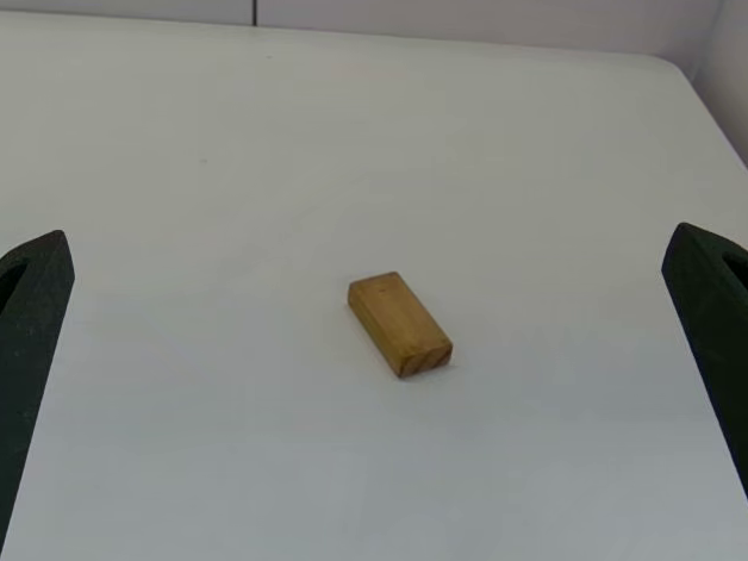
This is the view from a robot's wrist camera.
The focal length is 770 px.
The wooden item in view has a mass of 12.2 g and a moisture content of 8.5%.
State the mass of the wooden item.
12.2 g
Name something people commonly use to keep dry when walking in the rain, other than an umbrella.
A raincoat
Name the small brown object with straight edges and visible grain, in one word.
Block
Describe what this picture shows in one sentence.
A small brown wooden block lies on a plain white surface between two dark gripper fingers.
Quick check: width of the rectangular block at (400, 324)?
~1.2 inches
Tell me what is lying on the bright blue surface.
The surface is white, not blue; a wooden block lies on it.
